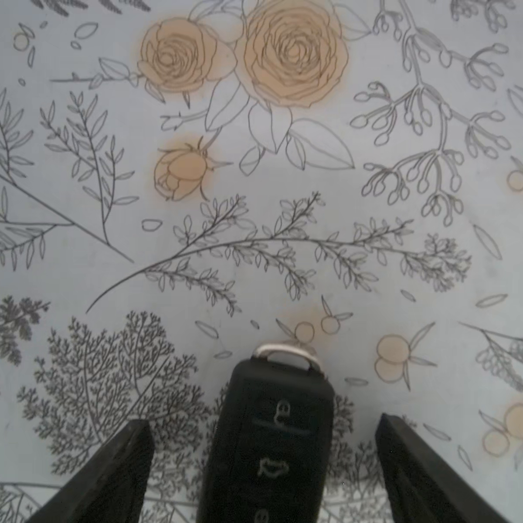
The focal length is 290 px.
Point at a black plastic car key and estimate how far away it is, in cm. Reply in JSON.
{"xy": [270, 447], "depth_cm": 8.0}
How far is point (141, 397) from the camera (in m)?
0.10
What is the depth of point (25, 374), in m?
0.10
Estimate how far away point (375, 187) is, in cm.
10.0
